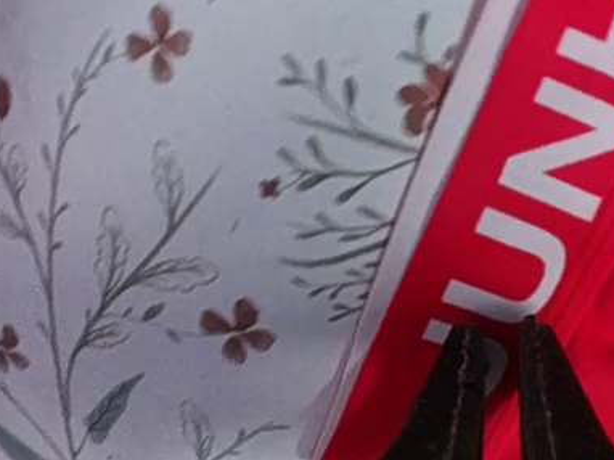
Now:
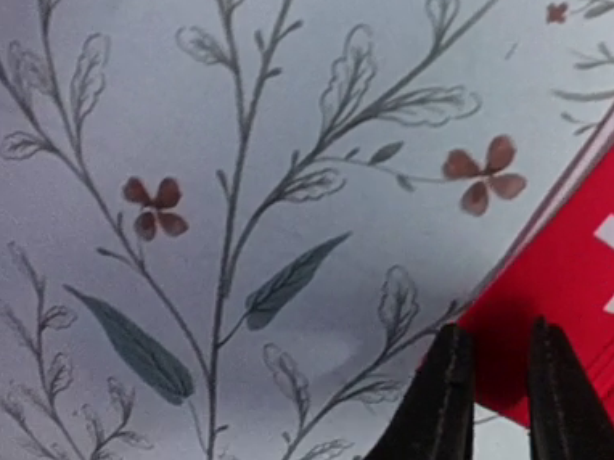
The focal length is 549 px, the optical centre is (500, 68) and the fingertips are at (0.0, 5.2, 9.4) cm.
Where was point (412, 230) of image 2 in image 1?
[191, 373]
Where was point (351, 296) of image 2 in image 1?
[158, 422]
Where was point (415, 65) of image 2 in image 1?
[158, 240]
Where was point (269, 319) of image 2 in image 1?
[104, 436]
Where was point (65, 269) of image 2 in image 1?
out of view
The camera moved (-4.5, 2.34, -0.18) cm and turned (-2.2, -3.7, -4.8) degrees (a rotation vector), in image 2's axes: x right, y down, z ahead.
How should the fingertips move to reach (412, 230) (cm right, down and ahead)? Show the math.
Same point in image 1: (191, 373)
Lens distortion: too large to triangulate
Depth by eye ~ 9.3 cm
Right of the camera ~ -1.6 cm
Down from the camera ~ 2.9 cm
From the fingertips = (right, down, depth) - fingertips = (-1.6, 2.9, 9.3) - (0.0, 5.2, 9.4) = (-1.6, -2.3, -0.1) cm
Between the fingers? no
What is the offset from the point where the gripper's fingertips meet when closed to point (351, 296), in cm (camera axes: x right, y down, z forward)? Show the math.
Same point in image 1: (158, 422)
Lens distortion: too large to triangulate
Depth by eye ~ 9.3 cm
Right of the camera ~ -2.8 cm
Down from the camera ~ 4.2 cm
From the fingertips = (right, down, depth) - fingertips = (-2.8, 4.2, 9.3) - (0.0, 5.2, 9.4) = (-2.8, -1.0, -0.1) cm
Between the fingers? maybe
